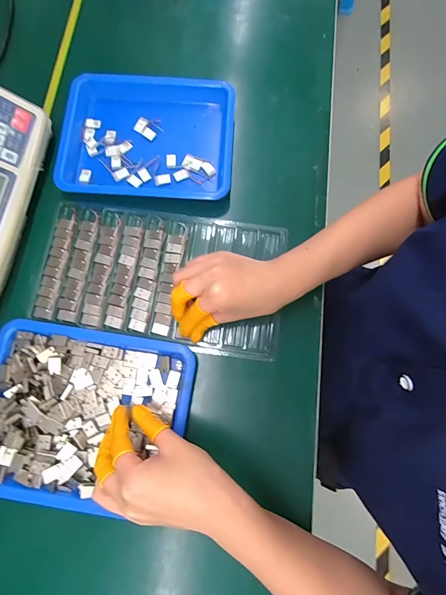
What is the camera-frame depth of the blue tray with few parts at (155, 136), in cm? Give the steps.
Edge pixels: (59, 137), (233, 136)
Actual span across the line of sight ≈ 22.6 cm
Apparent span = √((233 - 59)² + (137 - 136)²) = 174 px
Focal length ≈ 300 px
Distance = focal length × actual span / apparent span = 300 × 22.6 / 174 = 39.0 cm
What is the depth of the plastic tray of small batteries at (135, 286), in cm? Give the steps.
Edge pixels: (37, 284), (279, 319)
Actual span across the line of sight ≈ 29.5 cm
Apparent span = √((279 - 37)² + (319 - 284)²) = 245 px
Distance = focal length × actual span / apparent span = 300 × 29.5 / 245 = 36.1 cm
